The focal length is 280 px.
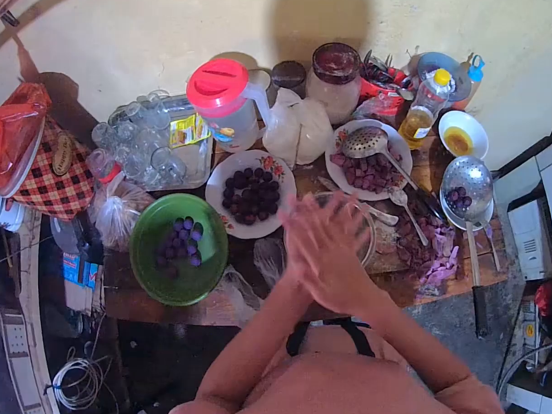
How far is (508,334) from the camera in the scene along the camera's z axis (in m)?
1.14

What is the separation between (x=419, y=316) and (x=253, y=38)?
140.6cm

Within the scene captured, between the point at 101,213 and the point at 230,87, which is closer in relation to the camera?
the point at 230,87

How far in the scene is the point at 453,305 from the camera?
1206 mm

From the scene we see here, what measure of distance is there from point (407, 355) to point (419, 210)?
0.38m

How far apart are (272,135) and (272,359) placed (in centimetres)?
44.3

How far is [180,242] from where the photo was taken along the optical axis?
648 mm

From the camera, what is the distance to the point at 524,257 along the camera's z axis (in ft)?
3.87

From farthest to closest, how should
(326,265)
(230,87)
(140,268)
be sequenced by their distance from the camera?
1. (140,268)
2. (230,87)
3. (326,265)

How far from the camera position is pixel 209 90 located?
0.51 m

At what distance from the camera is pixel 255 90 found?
1.658 ft

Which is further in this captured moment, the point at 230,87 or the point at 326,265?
the point at 230,87

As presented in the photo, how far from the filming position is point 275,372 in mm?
360

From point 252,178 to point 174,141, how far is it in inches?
10.72

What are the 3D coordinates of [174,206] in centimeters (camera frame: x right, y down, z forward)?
(-24.4, 0.1, 63.9)

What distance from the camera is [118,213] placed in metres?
0.60

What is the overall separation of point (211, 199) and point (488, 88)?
0.92 meters

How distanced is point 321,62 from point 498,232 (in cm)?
64.7

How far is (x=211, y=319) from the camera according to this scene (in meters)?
0.59

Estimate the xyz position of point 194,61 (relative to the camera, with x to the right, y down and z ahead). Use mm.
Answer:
(-215, -356, 613)

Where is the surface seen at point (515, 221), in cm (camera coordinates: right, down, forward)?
(141.1, 11.7, 121.1)

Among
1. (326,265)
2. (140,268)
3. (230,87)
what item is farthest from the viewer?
(140,268)

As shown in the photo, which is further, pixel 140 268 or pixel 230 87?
pixel 140 268
